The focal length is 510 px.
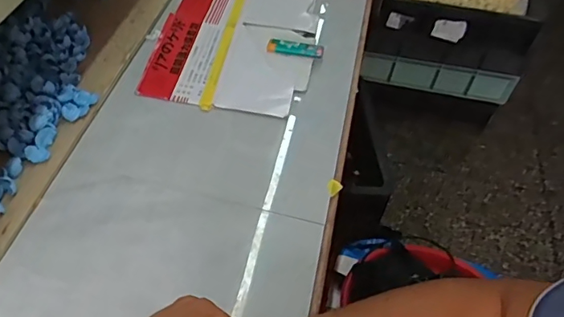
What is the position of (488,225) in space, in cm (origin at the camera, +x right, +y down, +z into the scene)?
(55.1, 18.6, 151.2)

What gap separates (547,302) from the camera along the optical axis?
0.444m

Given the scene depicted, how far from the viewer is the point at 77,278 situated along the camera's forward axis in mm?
474

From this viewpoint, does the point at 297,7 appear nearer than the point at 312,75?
No

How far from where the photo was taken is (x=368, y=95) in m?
1.665

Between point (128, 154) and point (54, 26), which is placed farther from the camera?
point (54, 26)

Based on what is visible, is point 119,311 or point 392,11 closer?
point 119,311

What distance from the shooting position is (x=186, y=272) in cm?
49.3

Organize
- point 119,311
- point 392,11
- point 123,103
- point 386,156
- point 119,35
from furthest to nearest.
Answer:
point 386,156 > point 392,11 > point 119,35 > point 123,103 > point 119,311

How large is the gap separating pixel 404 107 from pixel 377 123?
0.319 ft

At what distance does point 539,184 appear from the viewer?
1.631 m

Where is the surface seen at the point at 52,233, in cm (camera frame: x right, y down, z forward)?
(-24.4, 8.0, 50.9)

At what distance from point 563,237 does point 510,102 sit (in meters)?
0.430

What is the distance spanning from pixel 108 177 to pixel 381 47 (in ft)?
3.643

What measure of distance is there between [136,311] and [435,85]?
1388 millimetres

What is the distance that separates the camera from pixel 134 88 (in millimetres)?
659

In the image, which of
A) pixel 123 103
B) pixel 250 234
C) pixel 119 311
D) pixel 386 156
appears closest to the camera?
pixel 119 311

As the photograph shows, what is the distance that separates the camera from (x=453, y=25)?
141.9cm

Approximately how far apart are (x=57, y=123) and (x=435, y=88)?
52.27 inches

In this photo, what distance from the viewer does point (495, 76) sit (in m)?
1.607

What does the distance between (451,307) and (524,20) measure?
3.745 ft

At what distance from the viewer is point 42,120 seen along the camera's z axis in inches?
21.95

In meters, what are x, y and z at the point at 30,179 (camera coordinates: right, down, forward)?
(-0.279, 0.023, 0.525)
